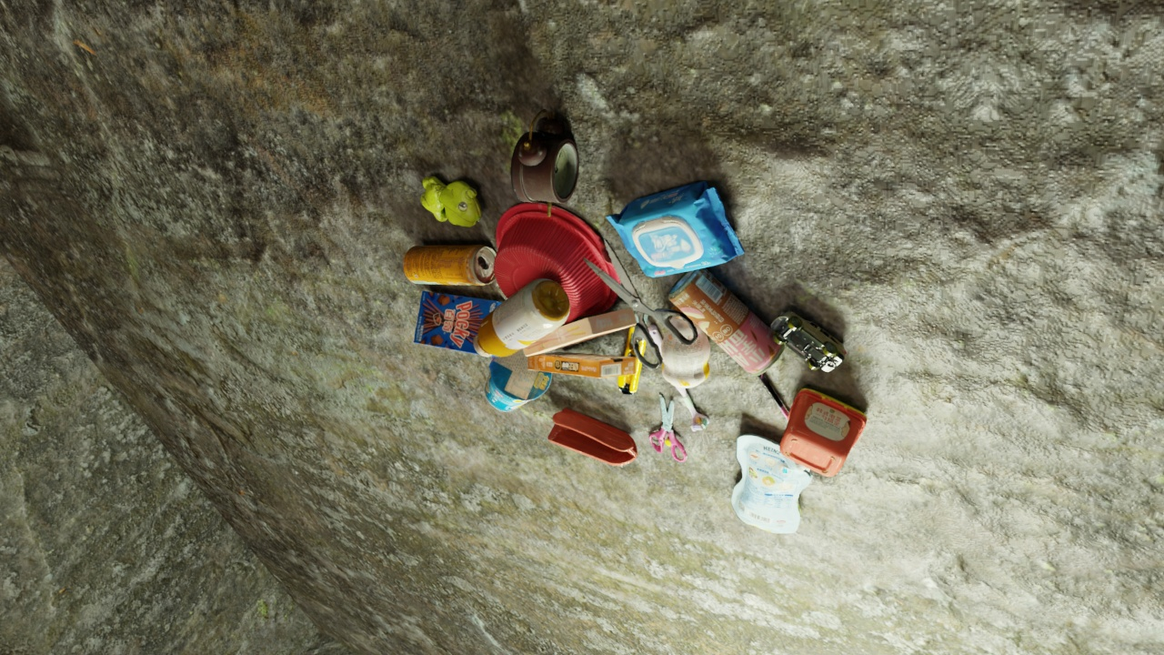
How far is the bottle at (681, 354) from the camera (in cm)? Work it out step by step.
Opposite edges: (684, 315), (684, 388)
Physical span ≈ 9.4 cm
Span in the image = 388 - 315 = 73 px
Focal length ≈ 830 px
Distance from the camera = focal length × physical span / span in the image = 830 × 9.4 / 73 = 106.9 cm
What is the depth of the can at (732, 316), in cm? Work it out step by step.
Opposite edges: (680, 278), (773, 363)
Physical span ≈ 15.3 cm
Span in the image = √((773 - 680)² + (363 - 278)²) = 126 px
Distance from the camera = focal length × physical span / span in the image = 830 × 15.3 / 126 = 100.8 cm
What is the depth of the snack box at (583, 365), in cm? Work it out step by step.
Opposite edges: (527, 362), (636, 368)
Physical span ≈ 15.6 cm
Span in the image = √((636 - 527)² + (368 - 362)²) = 109 px
Distance from the camera = focal length × physical span / span in the image = 830 × 15.6 / 109 = 118.8 cm
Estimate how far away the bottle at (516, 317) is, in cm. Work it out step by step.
Opposite edges: (474, 347), (566, 292)
Physical span ≈ 14.2 cm
Span in the image = √((566 - 474)² + (347 - 292)²) = 107 px
Distance from the camera = focal length × physical span / span in the image = 830 × 14.2 / 107 = 110.1 cm
